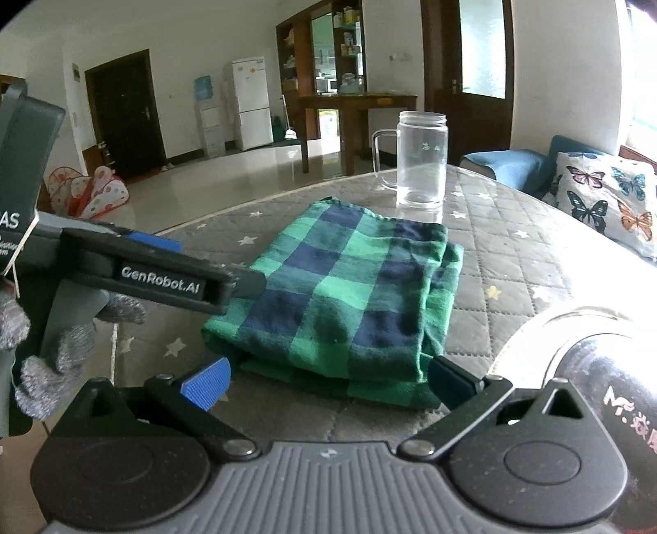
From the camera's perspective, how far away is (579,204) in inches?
39.78

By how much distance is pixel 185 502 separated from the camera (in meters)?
0.039

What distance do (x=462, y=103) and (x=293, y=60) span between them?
3.102m

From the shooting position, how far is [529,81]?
1.325 meters

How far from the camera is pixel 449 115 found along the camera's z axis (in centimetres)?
230.3

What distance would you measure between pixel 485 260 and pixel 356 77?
3157mm

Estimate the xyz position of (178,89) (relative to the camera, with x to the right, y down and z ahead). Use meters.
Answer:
(-2.292, -3.000, 3.546)

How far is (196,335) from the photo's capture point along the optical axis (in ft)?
0.843

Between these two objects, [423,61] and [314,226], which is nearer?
[314,226]

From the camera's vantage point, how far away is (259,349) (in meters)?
0.202

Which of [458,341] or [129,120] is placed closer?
[458,341]

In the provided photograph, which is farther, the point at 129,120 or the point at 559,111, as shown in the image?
the point at 129,120

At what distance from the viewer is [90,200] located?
256.5 centimetres

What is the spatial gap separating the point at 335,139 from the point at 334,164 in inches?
56.04

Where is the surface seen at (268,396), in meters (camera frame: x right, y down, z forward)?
(-0.043, 0.079, 0.207)

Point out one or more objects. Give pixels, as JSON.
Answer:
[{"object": "grey glove", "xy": [62, 353]}]

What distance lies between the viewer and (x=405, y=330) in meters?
0.196

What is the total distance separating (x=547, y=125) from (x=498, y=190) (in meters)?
1.601
